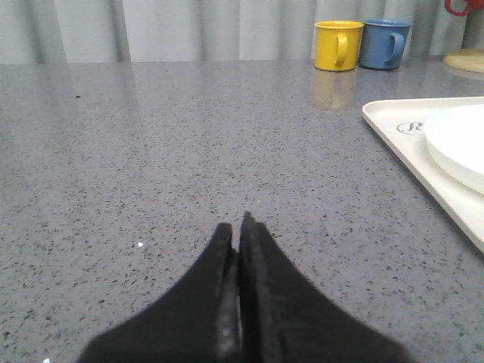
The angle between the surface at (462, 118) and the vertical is 47°.
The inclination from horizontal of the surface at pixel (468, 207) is 0°.
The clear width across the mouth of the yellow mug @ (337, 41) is 6.9 cm.
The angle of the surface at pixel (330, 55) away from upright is 6°.
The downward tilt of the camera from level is 30°.
